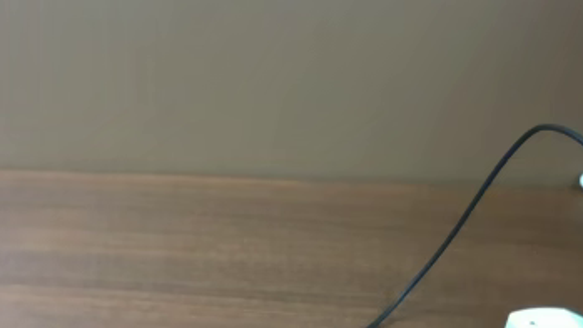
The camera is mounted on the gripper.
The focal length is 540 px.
camera depth of the spot at pixel column 506, row 188 (cm) = 60.6
the spot at pixel column 562, row 94 z distance from camera (cm) = 57.6
more distant: the spot at pixel column 359, row 116 or the spot at pixel column 254, row 240 = spot at pixel column 359, row 116
Distance (the spot at pixel column 359, row 116, the spot at pixel column 562, row 94) (cm) = 21.4
camera-to-spot at pixel column 112, row 181 distance (cm) = 61.4
